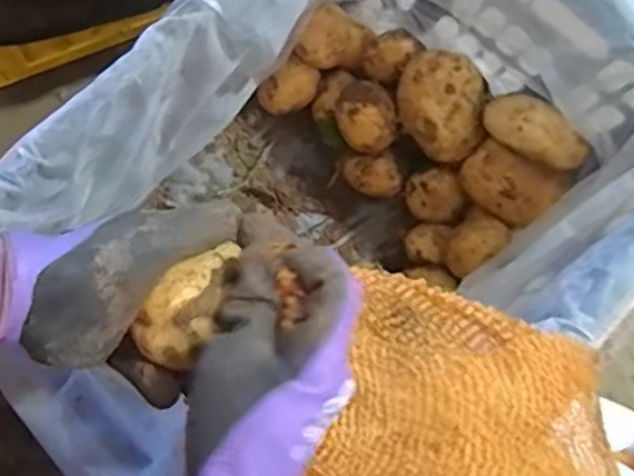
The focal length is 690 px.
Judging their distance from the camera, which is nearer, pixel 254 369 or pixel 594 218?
pixel 254 369

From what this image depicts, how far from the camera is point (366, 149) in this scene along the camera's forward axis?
0.708m

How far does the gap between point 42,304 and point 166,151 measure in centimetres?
37.3

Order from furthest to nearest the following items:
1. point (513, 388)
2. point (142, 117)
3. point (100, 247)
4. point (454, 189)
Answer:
point (454, 189) > point (142, 117) > point (513, 388) > point (100, 247)

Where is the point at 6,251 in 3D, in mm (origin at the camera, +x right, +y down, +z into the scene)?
(-138, 7, 292)

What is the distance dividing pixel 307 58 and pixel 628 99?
281 mm

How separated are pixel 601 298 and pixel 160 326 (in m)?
0.305

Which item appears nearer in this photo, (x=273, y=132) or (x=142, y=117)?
(x=142, y=117)

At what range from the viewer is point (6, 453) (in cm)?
67.4

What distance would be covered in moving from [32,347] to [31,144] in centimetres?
17.7

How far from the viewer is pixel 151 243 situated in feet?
1.047

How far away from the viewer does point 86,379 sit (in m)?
0.418

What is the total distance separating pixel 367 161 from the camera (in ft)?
2.424

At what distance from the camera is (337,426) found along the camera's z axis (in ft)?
1.313

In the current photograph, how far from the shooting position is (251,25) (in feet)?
1.725

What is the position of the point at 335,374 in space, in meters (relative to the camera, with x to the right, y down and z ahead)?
(0.006, 0.059, 0.318)

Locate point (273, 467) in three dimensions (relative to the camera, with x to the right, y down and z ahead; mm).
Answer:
(-21, 99, 314)

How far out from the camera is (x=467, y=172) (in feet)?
2.304

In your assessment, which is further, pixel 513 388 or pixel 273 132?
pixel 273 132

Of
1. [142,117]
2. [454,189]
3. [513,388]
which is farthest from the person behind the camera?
[454,189]

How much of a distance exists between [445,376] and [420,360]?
0.63 inches

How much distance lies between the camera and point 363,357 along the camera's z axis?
0.427m

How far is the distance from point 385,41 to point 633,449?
47.8cm
